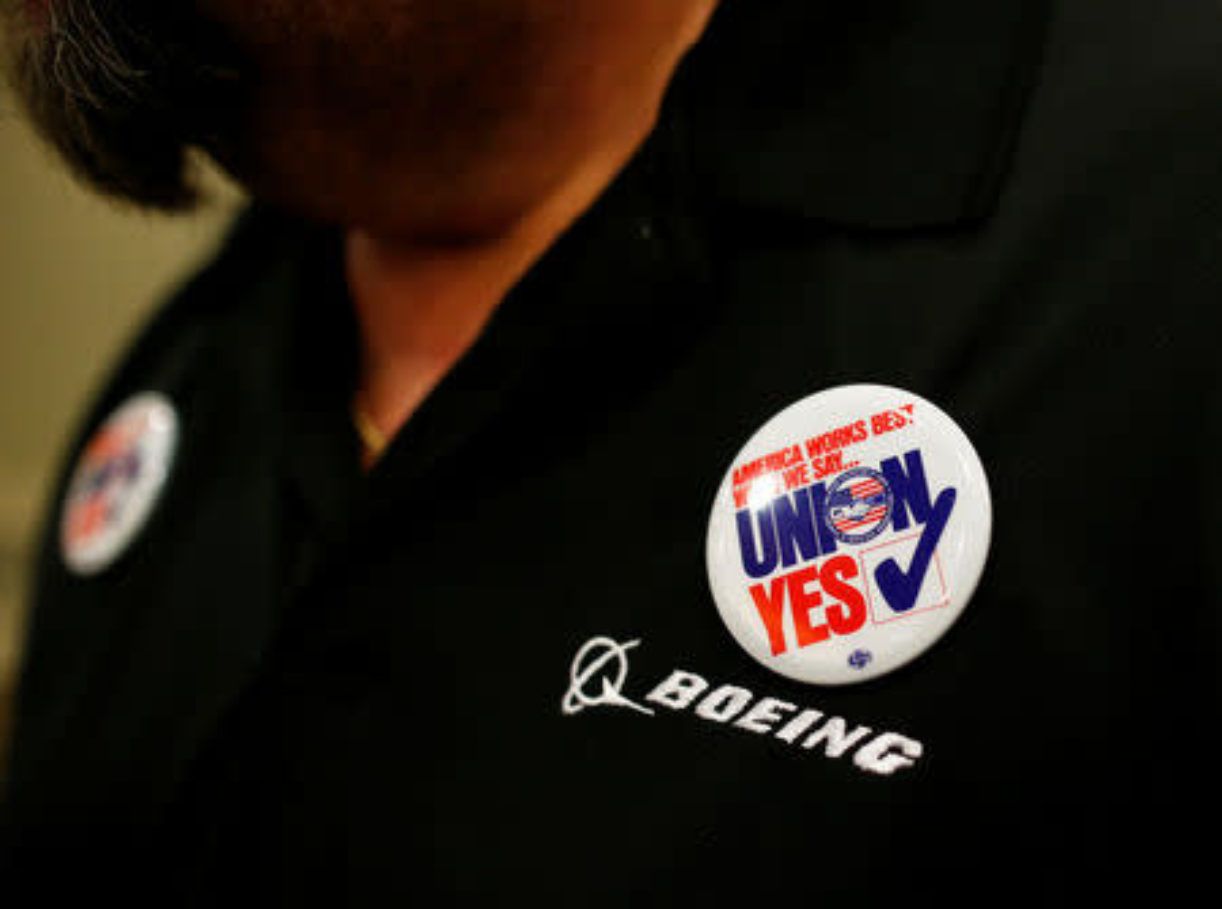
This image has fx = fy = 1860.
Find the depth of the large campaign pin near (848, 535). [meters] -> 0.335 m
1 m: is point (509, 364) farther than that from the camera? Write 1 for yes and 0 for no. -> 0
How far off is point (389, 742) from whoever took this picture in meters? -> 0.378 m
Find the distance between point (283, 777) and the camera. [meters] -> 0.392 m
